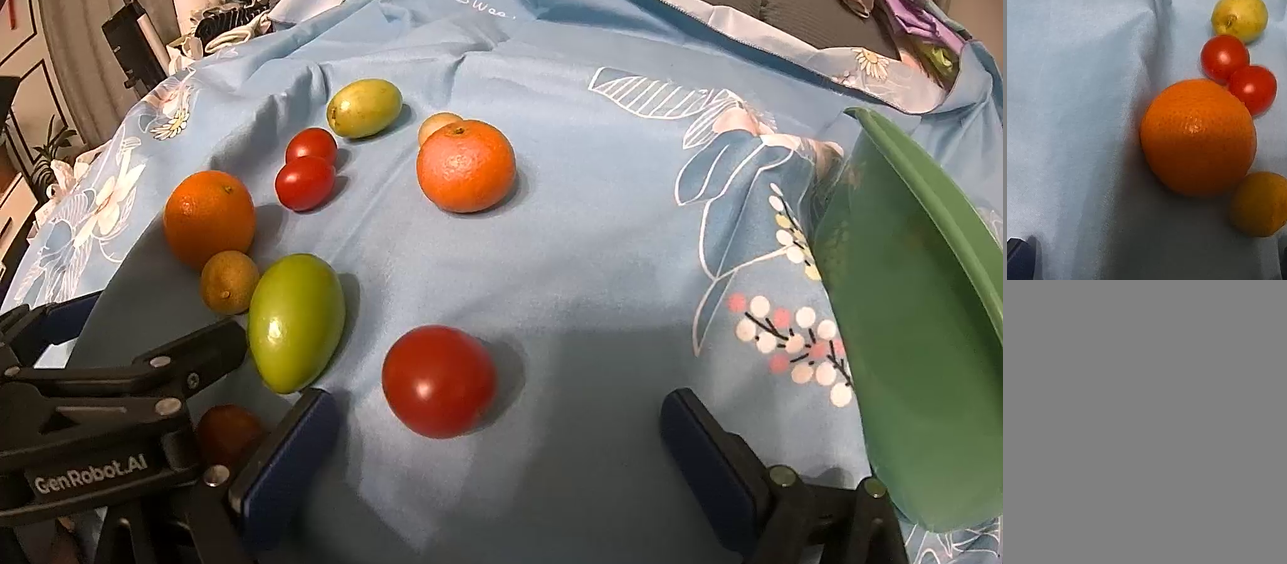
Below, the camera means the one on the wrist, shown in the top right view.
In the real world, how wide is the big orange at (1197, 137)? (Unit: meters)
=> 0.038 meters.
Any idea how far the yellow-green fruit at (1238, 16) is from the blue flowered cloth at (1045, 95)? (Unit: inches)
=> 4.6 inches.
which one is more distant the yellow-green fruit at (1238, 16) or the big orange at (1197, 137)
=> The yellow-green fruit.
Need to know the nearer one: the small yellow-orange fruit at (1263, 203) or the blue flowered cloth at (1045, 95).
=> The small yellow-orange fruit.
